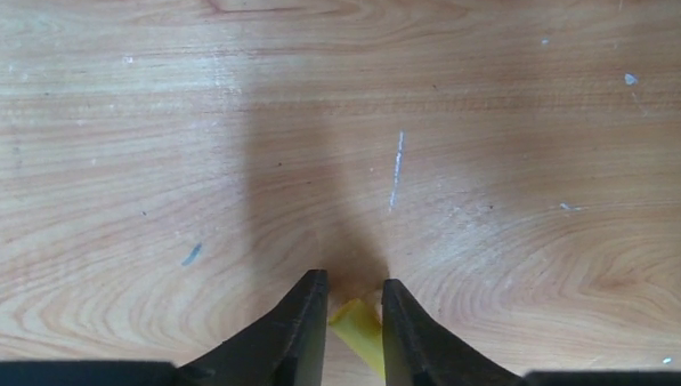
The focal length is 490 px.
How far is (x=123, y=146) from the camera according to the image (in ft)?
0.442

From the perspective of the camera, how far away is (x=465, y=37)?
0.434ft

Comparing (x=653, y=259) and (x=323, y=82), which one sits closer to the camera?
(x=323, y=82)

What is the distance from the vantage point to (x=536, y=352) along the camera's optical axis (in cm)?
16.2

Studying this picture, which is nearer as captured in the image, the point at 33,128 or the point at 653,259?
the point at 33,128

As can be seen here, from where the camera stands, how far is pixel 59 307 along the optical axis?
14.6 cm

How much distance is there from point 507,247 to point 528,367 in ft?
0.152

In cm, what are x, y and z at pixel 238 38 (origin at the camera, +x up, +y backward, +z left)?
(3.9, -12.9, 2.6)

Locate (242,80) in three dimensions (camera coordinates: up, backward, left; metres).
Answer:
(0.029, -0.132, 0.026)

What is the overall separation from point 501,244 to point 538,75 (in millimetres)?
50

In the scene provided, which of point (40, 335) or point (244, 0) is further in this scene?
point (40, 335)

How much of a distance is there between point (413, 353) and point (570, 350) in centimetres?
10.6

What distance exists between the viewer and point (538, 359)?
0.163m

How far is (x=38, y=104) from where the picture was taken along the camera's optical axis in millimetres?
130

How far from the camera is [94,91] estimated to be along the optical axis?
0.427 ft

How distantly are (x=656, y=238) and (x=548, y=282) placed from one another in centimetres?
3.7

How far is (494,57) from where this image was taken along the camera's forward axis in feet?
0.440

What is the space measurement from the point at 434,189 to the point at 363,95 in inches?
1.34

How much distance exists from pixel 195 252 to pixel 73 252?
0.034 metres

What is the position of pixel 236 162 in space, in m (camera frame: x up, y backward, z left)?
(0.008, -0.138, 0.028)

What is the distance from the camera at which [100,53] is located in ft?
0.419
